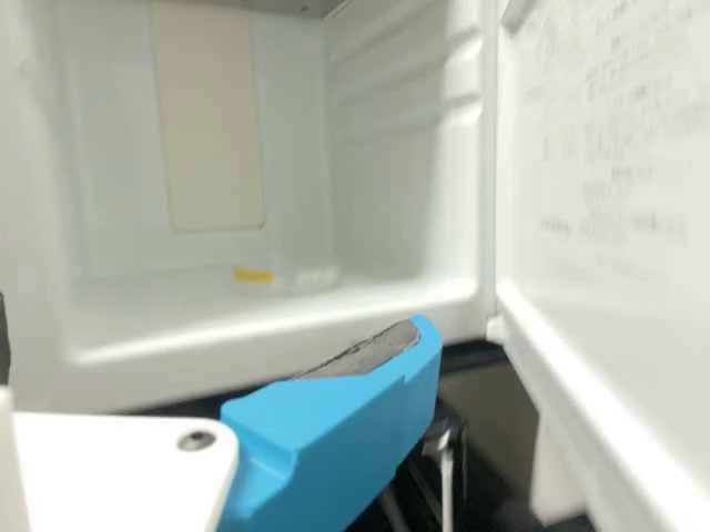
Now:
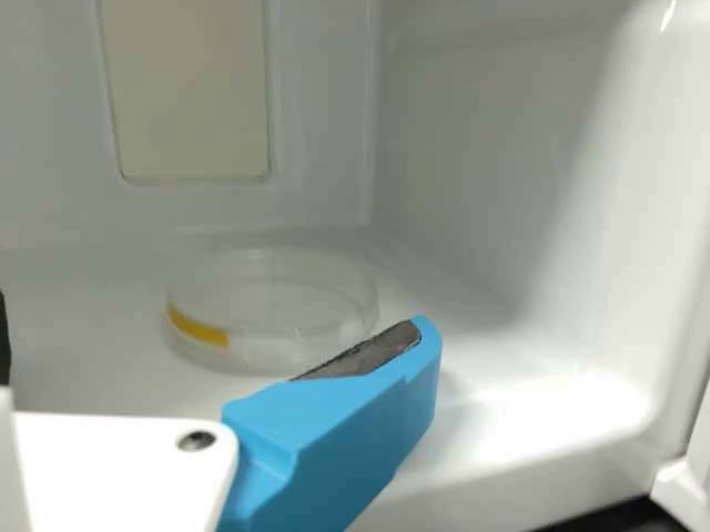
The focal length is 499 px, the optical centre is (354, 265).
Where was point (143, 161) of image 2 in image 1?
[184, 212]
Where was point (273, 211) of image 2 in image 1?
[268, 241]
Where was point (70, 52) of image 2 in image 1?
[140, 147]
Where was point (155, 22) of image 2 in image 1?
[193, 127]
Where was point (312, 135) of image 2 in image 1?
[291, 190]
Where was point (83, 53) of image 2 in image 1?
[149, 147]
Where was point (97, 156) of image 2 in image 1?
[155, 210]
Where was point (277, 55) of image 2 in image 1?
[267, 143]
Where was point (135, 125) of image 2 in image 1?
[179, 189]
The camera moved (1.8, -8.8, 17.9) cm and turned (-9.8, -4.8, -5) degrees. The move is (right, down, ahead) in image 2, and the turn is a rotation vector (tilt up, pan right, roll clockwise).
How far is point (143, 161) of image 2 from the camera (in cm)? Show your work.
Match in image 1: (184, 212)
Lens distortion: small
Corrected for the turn = (184, 212) rotated by (9.8, 4.8, 5) degrees = (233, 112)
Parallax in x = 233 - 143 = 90 px
Pixels from centre = 233 - 354 = -121 px
Depth = (focal length * move right - pixels from centre * move ahead) / parallax = (499 * 1.8 - (-121) * 17.9) / 90 = (898.2 - (-2165.9)) / 90 = 3064.1 / 90 = 34.0 cm
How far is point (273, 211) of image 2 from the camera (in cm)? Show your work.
Match in image 1: (268, 241)
Lens distortion: small
Corrected for the turn = (268, 241) rotated by (9.8, 4.8, 5) degrees = (315, 149)
Parallax in y = 149 - 211 = -62 px
Pixels from centre = 149 - 265 = -116 px
Depth = (focal length * move down - pixels from centre * move ahead) / parallax = (499 * (-8.8) - (-116) * 17.9) / (-62) = (-4391.2 - (-2076.4)) / (-62) = -2314.8 / (-62) = 37.3 cm
